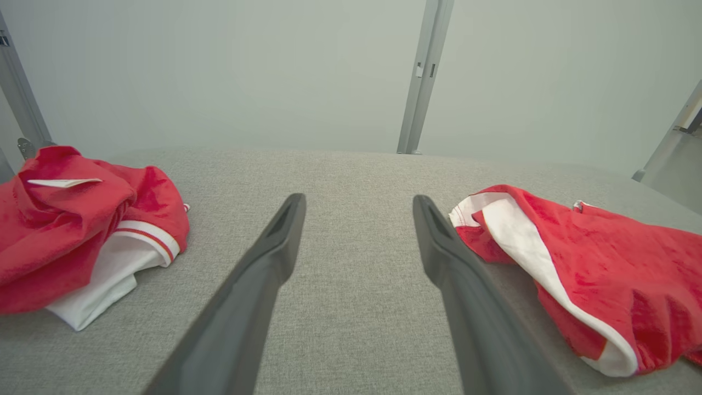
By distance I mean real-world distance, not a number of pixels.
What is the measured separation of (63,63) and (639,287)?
42.20 inches

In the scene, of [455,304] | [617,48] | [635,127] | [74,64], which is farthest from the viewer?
[635,127]

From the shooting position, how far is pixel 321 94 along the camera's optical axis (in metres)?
0.728

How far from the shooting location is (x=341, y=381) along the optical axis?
0.180m

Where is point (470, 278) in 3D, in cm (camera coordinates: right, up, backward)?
(3.2, -2.4, -7.2)

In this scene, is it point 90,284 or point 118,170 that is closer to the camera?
point 90,284

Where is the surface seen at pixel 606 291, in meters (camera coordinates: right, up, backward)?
(0.193, -0.077, -0.192)

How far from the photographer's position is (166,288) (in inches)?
8.57

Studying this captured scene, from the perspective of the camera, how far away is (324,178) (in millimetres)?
384

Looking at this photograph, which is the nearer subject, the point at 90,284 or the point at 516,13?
the point at 90,284

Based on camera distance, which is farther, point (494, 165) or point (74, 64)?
point (74, 64)

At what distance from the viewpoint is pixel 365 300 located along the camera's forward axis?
22.7cm

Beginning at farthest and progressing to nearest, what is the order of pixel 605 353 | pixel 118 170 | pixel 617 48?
pixel 617 48 > pixel 118 170 > pixel 605 353

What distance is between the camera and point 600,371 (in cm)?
18.5

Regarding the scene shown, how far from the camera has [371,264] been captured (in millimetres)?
258

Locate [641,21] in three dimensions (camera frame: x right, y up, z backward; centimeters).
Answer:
(85.7, 49.3, -72.0)

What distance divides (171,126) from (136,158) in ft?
1.225

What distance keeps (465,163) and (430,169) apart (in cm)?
9.3

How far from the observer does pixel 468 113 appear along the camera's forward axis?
82.0cm

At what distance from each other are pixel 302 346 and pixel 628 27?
1.163 m

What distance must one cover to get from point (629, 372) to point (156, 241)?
1.180ft

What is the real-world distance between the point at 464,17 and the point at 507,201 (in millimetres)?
620

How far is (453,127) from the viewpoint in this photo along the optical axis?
33.04 inches
